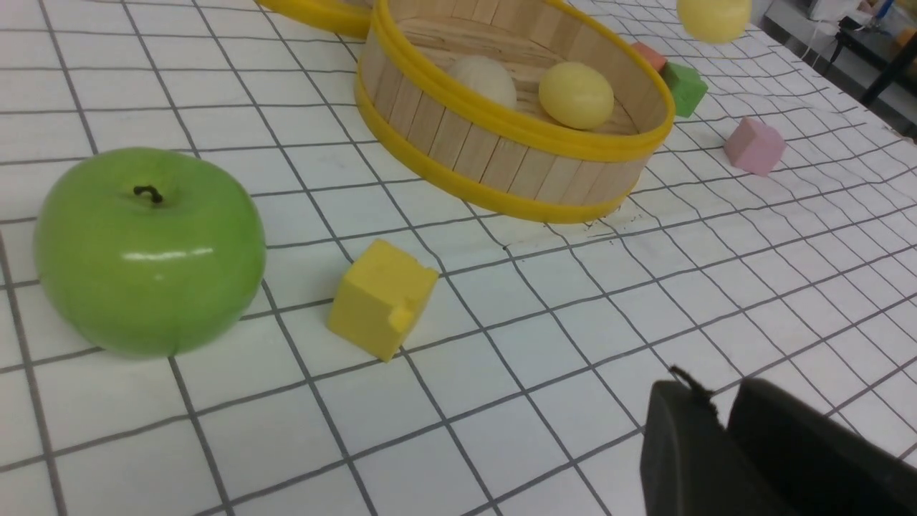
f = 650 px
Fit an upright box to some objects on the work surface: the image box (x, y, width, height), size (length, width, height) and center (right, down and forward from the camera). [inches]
green apple: [34, 148, 232, 208], [2.9, 2.2, 2.7], [-4.6, 0.2, 9.8] in
yellow cube: [327, 239, 111, 123], [1.4, 1.4, 1.3], [-1.4, 0.9, 11.8] in

